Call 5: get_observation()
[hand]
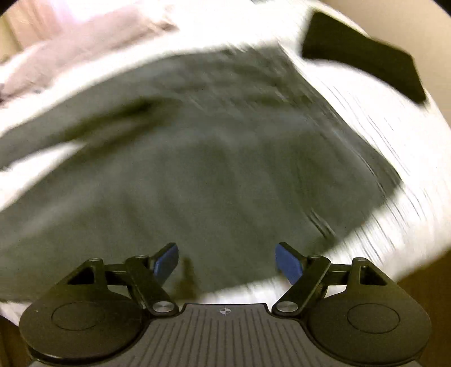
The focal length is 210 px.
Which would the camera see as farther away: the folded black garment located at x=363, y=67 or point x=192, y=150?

The folded black garment located at x=363, y=67

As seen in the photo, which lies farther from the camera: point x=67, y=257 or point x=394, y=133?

Point x=394, y=133

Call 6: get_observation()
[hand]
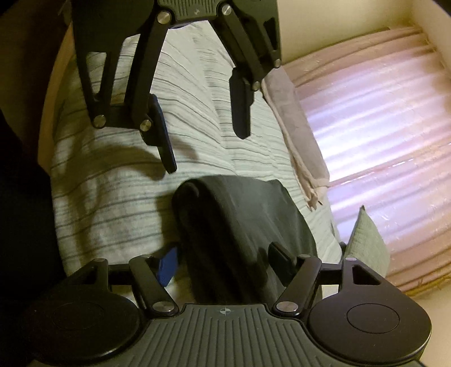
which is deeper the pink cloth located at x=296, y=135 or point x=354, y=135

Point x=354, y=135

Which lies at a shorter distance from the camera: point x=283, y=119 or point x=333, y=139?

Point x=283, y=119

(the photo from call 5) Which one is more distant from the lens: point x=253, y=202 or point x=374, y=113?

Point x=374, y=113

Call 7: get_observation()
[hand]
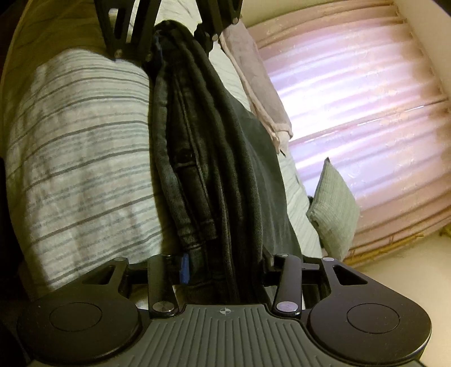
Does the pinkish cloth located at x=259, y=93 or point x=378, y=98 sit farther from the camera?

Point x=378, y=98

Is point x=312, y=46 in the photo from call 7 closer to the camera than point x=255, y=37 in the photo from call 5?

No

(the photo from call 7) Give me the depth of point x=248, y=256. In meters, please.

Around 0.108 m

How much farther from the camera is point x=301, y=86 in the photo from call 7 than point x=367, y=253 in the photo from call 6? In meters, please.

0.787 m

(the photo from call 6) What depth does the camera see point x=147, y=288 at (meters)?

Around 0.065 m

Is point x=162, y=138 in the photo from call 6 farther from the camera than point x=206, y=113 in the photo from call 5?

No

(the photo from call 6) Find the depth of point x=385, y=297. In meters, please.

Around 0.047 m

